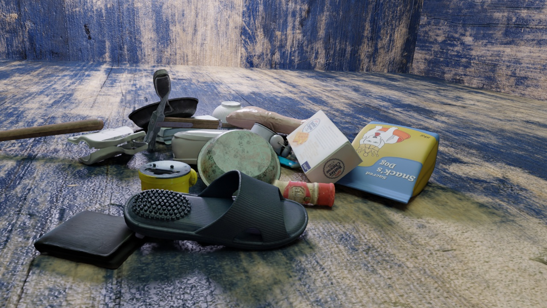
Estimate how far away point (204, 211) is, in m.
0.505
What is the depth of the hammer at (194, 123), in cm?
100.5
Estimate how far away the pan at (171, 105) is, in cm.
97.2
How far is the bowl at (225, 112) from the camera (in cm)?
121.2
